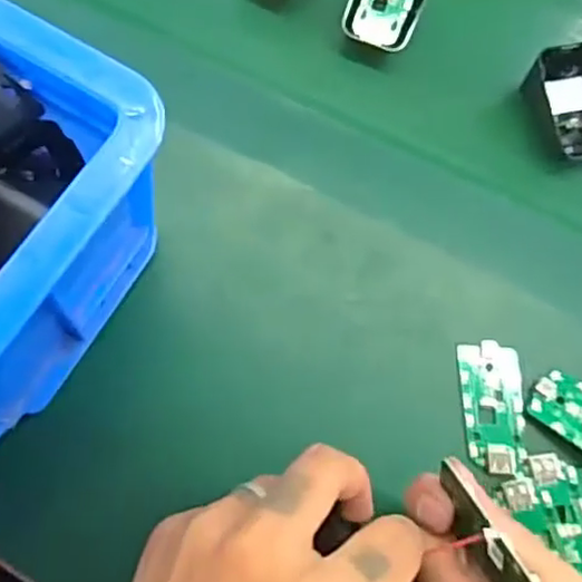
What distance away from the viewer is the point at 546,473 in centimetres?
37.7

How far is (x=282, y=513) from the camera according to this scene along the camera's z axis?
250mm

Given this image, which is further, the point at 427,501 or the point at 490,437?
the point at 490,437

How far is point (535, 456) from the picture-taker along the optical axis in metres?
0.380

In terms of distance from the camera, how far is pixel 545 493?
373mm

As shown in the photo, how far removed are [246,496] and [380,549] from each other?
0.051 metres

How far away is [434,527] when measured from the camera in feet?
0.975

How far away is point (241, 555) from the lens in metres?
0.239

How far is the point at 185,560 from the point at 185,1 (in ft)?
1.144

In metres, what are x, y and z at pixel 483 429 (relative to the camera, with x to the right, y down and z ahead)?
(0.097, 0.068, 0.382)

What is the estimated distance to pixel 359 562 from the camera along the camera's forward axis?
0.791ft

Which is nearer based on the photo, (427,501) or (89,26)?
(427,501)

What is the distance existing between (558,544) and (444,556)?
0.108m

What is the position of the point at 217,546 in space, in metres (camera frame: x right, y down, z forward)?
(-0.026, 0.083, 0.241)

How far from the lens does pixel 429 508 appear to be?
30.1cm

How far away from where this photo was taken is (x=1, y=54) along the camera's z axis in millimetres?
254

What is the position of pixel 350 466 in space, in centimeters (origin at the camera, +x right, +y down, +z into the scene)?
(2.1, 6.4, 27.7)

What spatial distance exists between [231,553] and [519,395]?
0.674 ft

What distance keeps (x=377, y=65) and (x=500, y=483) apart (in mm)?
256

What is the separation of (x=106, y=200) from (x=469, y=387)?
0.232 meters
